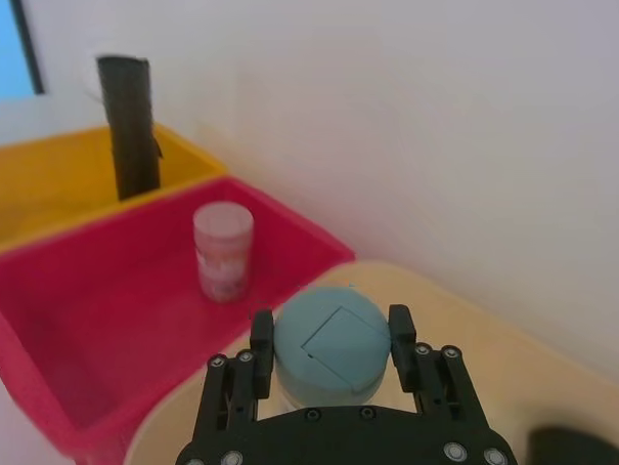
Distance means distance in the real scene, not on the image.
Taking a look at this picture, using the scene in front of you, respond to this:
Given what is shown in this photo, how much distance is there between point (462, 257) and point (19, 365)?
12.60 inches

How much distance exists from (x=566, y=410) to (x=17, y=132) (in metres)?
0.724

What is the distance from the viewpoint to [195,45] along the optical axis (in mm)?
483

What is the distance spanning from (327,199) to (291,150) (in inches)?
2.68

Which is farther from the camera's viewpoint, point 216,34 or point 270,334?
point 216,34

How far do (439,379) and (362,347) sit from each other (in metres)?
0.033

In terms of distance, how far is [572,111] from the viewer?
0.791 feet

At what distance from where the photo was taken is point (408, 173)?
34.8 centimetres

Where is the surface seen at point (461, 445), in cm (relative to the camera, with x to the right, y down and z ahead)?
(3.9, 5.5, 10.1)

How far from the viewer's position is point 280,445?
10.4 cm

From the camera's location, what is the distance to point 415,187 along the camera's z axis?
13.74 inches

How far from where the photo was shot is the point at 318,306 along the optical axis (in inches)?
6.90

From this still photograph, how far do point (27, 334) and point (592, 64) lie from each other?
1.421 feet

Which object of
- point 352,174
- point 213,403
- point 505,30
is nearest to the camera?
point 213,403

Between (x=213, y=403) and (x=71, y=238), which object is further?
(x=71, y=238)

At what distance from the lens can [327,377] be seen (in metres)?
0.156

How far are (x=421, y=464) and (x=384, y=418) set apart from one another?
0.053 ft

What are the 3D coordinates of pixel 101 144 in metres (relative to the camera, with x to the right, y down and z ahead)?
(-0.246, -0.104, 0.480)

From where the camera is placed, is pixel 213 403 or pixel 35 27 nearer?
pixel 213 403

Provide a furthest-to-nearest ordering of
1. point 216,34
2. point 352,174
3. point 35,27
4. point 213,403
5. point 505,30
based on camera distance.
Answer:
point 35,27 > point 216,34 > point 352,174 > point 505,30 > point 213,403

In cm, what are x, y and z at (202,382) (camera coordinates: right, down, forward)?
(-6.3, 8.8, 23.4)

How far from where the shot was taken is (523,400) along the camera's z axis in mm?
289

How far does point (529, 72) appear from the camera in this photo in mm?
249
